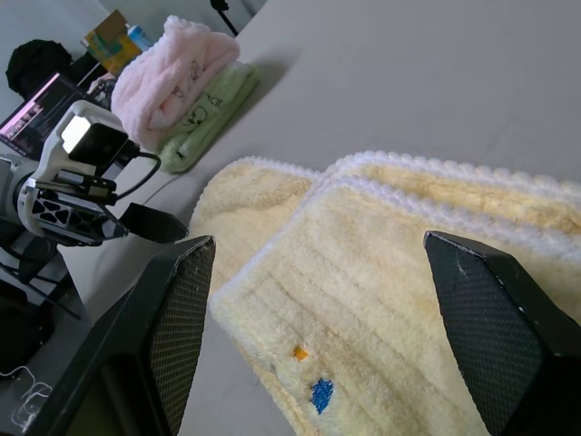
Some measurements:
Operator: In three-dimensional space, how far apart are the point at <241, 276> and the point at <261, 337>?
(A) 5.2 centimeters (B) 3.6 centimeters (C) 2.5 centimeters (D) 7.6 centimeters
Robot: (B)
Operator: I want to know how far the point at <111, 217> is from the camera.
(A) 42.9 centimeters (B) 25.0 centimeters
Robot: (B)
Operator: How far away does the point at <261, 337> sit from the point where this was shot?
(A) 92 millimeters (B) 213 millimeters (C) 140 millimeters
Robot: (C)
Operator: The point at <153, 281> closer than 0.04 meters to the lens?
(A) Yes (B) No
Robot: (B)
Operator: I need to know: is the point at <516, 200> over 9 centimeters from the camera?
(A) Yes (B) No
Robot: (A)
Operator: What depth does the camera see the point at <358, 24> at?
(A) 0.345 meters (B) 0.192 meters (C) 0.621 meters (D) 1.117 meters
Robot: (A)
